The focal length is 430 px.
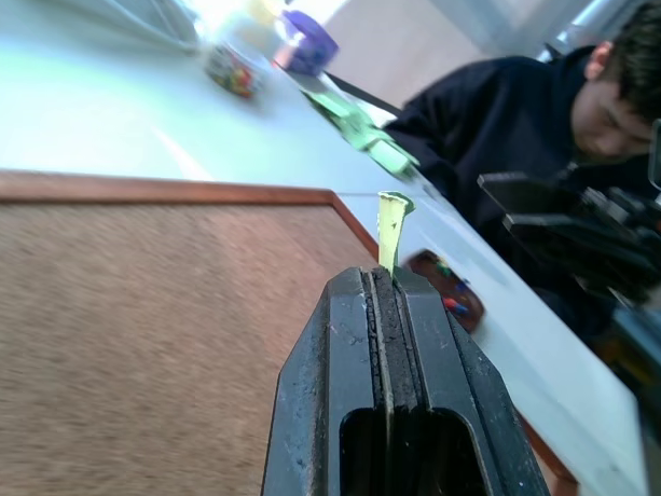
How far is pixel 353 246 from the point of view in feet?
1.203

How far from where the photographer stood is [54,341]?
0.496 feet

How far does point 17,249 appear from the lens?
0.166 metres

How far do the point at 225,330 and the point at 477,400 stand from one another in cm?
16.5

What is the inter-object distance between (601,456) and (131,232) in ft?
1.510

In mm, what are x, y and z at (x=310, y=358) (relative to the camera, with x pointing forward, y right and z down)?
(68, -3, 18)

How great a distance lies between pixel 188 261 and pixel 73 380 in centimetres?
8.9

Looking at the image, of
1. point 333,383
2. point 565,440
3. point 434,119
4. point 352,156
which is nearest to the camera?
point 333,383

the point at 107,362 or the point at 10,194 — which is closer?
the point at 107,362

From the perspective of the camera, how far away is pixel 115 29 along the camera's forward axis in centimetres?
36.4

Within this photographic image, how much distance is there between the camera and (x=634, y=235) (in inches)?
9.20

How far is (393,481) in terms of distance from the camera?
6.1 centimetres

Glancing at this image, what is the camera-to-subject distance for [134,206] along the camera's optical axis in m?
0.228

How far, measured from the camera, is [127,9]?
1.025ft

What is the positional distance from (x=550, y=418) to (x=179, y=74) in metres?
0.471

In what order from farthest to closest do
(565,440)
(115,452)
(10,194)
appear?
1. (565,440)
2. (10,194)
3. (115,452)

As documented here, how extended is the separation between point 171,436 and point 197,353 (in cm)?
4.0

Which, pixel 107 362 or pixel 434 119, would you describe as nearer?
pixel 107 362

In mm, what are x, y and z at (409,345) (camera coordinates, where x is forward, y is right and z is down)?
(67, 13, 16)

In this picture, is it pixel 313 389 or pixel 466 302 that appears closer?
pixel 313 389

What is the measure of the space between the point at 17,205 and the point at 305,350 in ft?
0.577

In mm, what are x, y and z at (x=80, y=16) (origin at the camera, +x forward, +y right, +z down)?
(338, -203, -188)

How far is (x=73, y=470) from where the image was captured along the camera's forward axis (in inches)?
5.01
